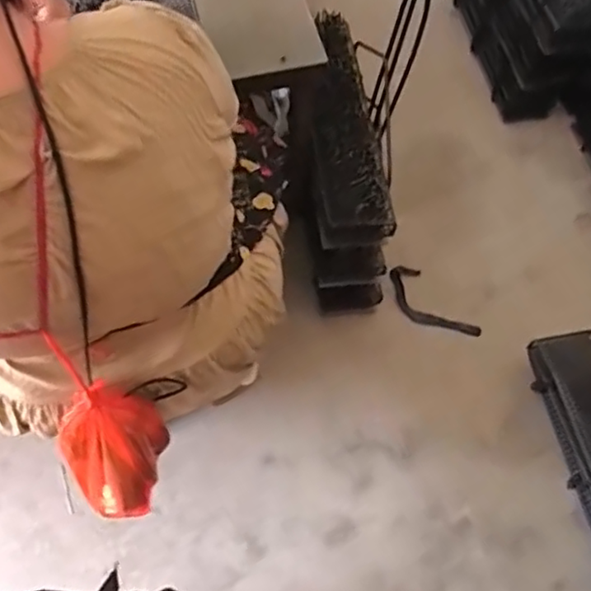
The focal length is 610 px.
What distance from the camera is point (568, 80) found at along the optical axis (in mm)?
1752

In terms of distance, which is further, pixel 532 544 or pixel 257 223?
pixel 532 544

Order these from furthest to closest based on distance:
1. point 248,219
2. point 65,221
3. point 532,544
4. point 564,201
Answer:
point 564,201, point 532,544, point 248,219, point 65,221

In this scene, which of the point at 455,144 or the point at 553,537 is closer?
the point at 553,537

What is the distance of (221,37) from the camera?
141.0cm

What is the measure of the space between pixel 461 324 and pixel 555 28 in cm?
83.7

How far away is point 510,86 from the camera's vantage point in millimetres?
1873

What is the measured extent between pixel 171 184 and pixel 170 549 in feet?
3.022

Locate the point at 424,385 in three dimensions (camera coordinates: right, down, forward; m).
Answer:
(0.313, 0.218, 1.479)

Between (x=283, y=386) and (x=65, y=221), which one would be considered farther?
(x=283, y=386)

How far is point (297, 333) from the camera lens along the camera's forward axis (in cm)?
153.9

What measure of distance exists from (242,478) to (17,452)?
0.502 metres

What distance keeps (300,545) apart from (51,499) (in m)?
0.541

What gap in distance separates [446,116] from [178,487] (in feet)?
4.467

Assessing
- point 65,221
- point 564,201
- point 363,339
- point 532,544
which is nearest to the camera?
point 65,221

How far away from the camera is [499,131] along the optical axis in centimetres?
192.9

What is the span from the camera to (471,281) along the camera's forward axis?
163.1 cm

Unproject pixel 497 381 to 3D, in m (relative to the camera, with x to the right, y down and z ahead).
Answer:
(0.479, 0.204, 1.451)

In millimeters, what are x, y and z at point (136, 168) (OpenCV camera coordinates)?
(-164, -131, 627)

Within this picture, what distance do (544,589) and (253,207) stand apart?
1.016 m

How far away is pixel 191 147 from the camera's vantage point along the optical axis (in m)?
0.663

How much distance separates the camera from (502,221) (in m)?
1.746

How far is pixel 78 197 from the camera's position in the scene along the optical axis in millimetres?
615
